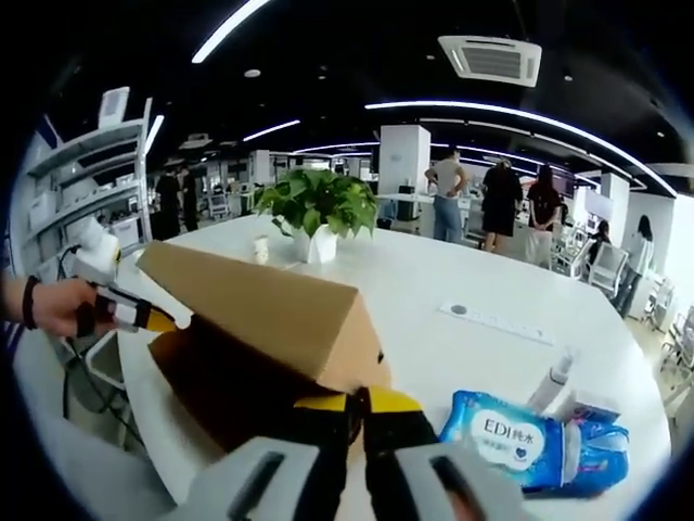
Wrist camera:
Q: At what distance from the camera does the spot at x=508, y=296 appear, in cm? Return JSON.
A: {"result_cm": 54.4}
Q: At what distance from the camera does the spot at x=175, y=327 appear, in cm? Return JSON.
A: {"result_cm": 24.6}
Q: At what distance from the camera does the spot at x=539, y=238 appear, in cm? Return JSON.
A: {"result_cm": 202.8}
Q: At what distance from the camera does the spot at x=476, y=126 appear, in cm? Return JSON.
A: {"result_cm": 400.9}
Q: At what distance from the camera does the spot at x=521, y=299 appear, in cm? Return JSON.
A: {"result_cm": 53.0}
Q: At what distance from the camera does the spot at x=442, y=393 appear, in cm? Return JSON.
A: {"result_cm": 28.4}
